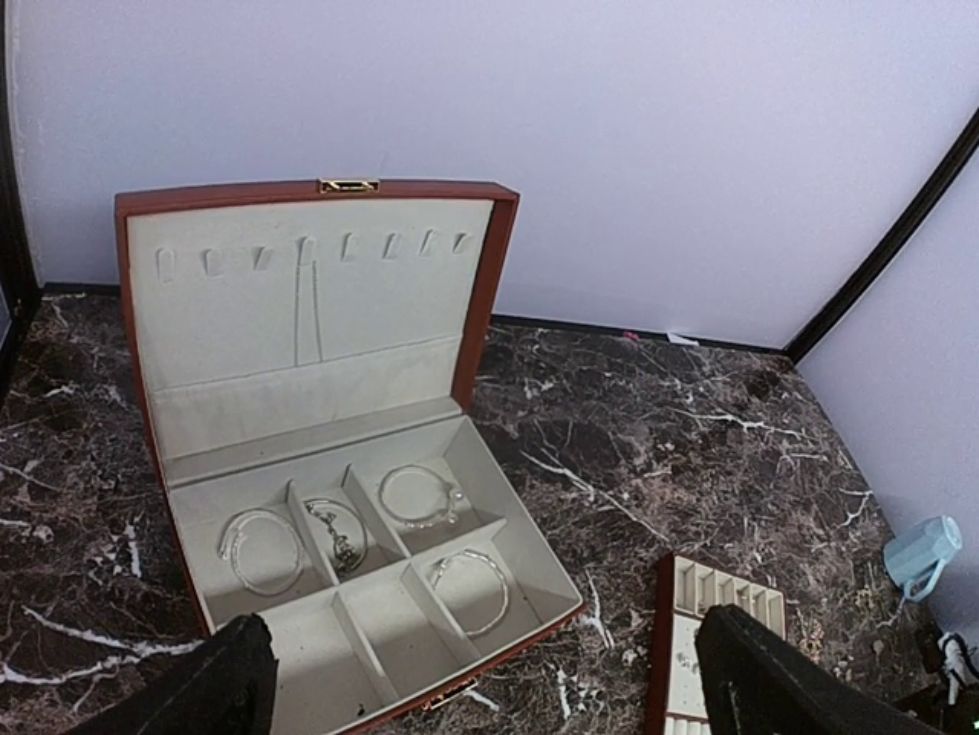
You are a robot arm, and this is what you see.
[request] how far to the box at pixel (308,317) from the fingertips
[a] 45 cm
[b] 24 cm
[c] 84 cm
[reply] b
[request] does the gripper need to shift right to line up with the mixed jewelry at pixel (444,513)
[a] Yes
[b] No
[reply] b
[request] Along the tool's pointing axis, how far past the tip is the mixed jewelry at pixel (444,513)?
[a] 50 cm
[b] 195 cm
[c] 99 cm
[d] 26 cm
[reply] d
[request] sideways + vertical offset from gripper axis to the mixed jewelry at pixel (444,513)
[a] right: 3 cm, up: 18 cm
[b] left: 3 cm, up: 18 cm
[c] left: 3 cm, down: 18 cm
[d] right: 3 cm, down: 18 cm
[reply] c
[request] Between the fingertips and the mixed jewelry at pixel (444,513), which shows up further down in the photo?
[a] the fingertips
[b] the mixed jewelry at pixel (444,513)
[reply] a
